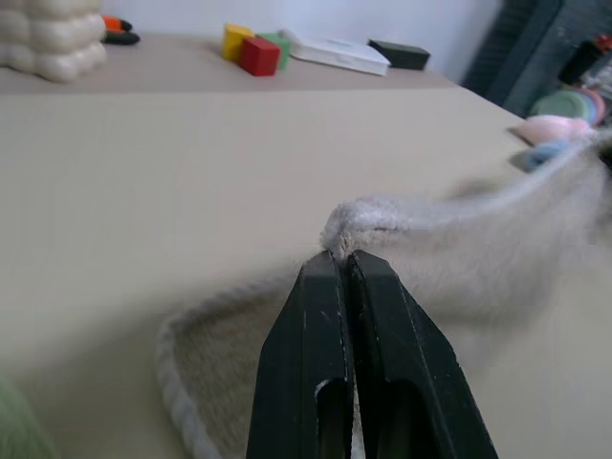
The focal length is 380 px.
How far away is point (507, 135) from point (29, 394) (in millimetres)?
719

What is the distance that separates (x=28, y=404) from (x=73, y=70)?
332mm

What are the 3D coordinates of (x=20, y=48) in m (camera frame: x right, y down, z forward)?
(-0.259, -0.166, 0.338)

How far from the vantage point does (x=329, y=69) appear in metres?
0.652

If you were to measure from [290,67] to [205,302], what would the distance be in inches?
19.62

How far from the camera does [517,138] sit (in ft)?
2.168

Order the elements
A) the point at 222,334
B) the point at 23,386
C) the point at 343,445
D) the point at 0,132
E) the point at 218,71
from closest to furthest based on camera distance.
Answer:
the point at 343,445 < the point at 23,386 < the point at 222,334 < the point at 0,132 < the point at 218,71

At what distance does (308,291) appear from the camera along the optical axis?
0.241ft

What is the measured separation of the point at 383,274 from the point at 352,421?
0.029m

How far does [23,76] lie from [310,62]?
1.412 ft

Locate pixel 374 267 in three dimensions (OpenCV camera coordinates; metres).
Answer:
(0.015, 0.008, 0.081)

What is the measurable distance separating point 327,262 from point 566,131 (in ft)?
2.346

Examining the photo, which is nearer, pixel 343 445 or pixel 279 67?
pixel 343 445

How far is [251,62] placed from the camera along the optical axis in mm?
513

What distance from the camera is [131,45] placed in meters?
0.486

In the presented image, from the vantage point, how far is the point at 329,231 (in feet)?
0.325

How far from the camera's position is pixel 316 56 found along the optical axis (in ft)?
2.110

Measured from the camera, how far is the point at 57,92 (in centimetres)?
33.8

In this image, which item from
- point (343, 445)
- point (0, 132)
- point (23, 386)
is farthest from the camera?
point (0, 132)

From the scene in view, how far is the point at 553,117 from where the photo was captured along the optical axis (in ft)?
2.161

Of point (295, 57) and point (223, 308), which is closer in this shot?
point (223, 308)

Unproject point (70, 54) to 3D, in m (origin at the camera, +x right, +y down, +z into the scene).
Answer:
(-0.225, -0.167, 0.354)

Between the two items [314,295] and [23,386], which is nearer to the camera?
[314,295]
